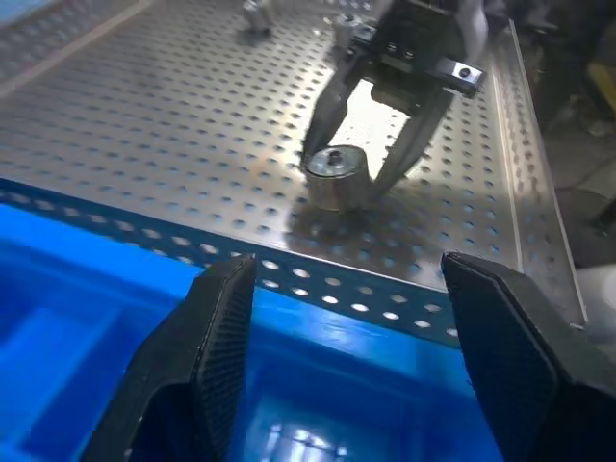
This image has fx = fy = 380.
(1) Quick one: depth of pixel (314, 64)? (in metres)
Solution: 0.37 metres
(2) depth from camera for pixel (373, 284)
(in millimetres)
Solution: 172 millimetres
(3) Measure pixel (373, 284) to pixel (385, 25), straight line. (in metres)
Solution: 0.14 metres
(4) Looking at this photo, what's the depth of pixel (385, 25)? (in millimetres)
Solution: 197 millimetres
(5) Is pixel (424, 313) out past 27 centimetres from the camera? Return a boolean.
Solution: false
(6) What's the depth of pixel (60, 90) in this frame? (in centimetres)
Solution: 31 centimetres
